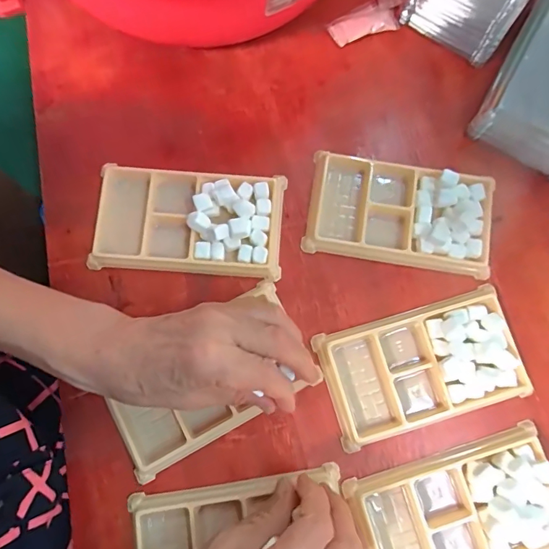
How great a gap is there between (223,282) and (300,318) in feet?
0.204

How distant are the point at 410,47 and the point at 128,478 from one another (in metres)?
0.386

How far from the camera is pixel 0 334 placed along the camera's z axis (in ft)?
0.794

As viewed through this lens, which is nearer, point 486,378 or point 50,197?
point 486,378

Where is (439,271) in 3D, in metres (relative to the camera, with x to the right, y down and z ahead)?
(0.122, -0.002, 0.315)

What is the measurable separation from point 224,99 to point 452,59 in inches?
7.33

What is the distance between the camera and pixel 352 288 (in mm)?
314

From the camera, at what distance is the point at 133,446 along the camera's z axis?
0.922 ft

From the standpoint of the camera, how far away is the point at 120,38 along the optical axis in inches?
13.37

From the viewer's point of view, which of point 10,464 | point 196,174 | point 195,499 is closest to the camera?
point 10,464

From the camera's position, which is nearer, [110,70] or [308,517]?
[308,517]

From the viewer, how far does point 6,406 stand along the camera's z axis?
0.235 m

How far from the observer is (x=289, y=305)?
30.9 cm

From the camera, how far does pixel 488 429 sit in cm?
29.7

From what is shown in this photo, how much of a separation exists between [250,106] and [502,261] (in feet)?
0.740

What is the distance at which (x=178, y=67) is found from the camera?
33.9cm

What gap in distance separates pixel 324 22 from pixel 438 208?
17.6 cm

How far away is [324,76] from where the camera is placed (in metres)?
0.340

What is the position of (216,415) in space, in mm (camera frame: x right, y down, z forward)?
(-41, 98, 296)

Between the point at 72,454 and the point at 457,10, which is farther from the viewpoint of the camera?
the point at 457,10

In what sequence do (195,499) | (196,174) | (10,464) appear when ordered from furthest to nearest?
1. (196,174)
2. (195,499)
3. (10,464)

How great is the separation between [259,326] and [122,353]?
7.9 centimetres

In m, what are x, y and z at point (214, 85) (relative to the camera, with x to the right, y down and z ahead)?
(-0.047, -0.149, 0.336)
